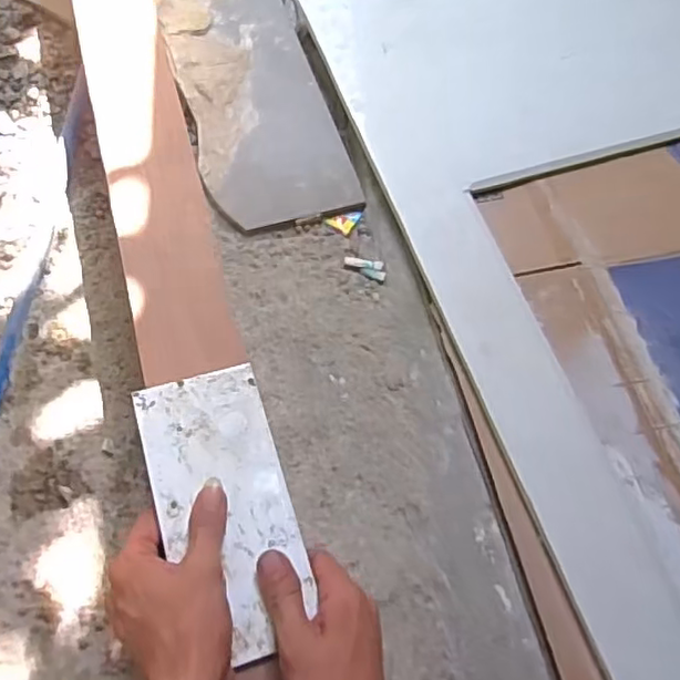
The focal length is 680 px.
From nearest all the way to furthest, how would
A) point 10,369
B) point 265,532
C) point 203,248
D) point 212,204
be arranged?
point 265,532 → point 203,248 → point 10,369 → point 212,204

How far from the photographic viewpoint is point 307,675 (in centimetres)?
46.7

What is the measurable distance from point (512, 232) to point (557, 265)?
58 mm

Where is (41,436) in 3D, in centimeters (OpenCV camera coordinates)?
(-29.0, 9.1, 64.0)

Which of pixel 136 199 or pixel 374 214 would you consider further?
pixel 374 214

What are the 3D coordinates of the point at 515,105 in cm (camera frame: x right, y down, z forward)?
(19.6, -27.1, 77.2)

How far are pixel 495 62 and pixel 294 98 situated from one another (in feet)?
0.79

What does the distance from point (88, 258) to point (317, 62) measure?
38.5cm

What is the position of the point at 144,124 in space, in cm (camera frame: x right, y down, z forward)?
(-19.5, -21.4, 62.6)

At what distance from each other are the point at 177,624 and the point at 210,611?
2.2 cm

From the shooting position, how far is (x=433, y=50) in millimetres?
804

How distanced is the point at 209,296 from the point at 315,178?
273 mm

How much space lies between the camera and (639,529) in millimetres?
676

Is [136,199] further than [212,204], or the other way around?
[212,204]

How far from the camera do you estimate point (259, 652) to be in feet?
1.65

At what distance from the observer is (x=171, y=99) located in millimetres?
645

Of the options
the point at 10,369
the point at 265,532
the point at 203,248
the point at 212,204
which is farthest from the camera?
the point at 212,204

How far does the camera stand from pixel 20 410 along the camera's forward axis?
0.64 metres

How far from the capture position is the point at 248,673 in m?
0.50

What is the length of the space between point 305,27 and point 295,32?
1.5cm

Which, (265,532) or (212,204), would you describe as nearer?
(265,532)

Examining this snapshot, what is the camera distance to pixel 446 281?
2.385ft

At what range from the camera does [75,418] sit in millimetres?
652
